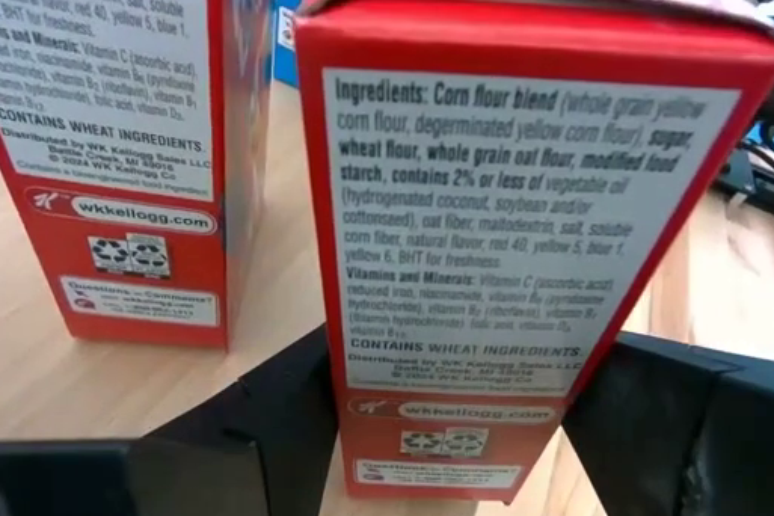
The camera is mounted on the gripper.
How do I get my jaws over to the box at [112, 70]? Need all three directions. Answer in centimeters. No need to be exact. Answer in a sentence. Relative to the gripper's fingertips, the box at [112, 70] is positioned 6 centimeters to the left, 6 centimeters up and 1 centimeter back.
